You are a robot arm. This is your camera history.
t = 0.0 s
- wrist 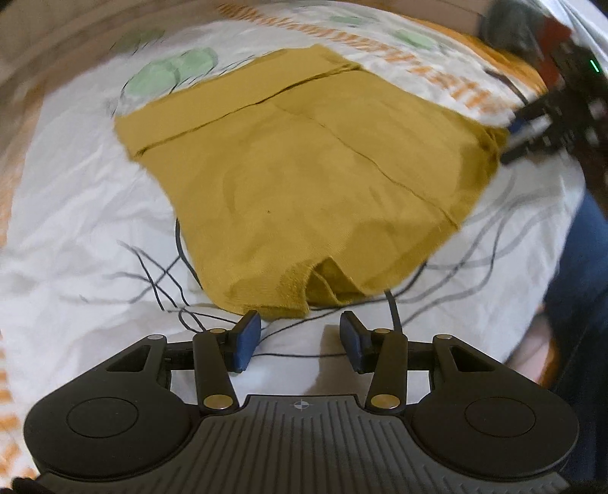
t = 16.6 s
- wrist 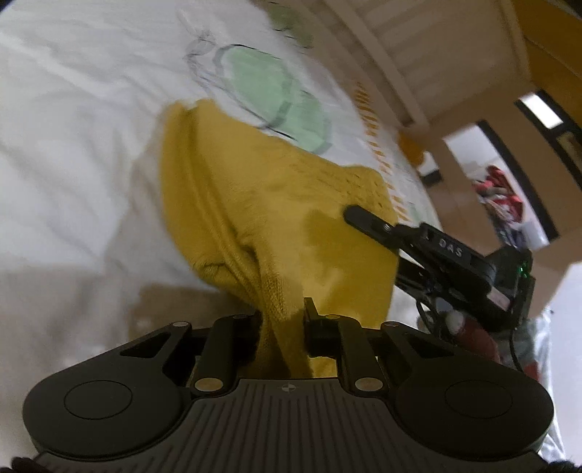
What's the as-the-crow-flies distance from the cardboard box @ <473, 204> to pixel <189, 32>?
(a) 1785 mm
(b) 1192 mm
(b) 1192 mm
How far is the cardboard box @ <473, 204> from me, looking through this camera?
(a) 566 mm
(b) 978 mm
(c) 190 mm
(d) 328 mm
(b) 978 mm
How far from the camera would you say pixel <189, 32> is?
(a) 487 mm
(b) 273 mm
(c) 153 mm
(b) 273 mm
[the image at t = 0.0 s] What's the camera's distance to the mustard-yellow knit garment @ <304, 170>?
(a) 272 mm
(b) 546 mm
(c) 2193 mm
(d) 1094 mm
(a) 272 mm
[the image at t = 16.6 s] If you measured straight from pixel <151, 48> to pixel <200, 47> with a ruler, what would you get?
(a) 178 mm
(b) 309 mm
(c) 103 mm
(c) 103 mm
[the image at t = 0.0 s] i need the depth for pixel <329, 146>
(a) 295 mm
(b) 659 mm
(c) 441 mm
(a) 295 mm
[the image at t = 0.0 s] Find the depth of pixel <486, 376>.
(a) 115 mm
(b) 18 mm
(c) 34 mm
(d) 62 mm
(d) 62 mm
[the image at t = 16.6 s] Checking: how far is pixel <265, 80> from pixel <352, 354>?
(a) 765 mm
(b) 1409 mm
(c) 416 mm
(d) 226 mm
(c) 416 mm
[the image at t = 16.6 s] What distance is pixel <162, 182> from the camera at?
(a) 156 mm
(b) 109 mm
(a) 156 mm
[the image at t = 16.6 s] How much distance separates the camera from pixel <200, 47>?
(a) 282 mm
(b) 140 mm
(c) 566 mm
(a) 282 mm
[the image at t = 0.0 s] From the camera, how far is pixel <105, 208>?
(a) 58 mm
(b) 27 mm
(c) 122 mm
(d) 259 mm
(d) 259 mm
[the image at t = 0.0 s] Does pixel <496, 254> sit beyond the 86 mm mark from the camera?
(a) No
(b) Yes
(b) Yes
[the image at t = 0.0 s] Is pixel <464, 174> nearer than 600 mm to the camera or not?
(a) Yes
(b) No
(a) Yes
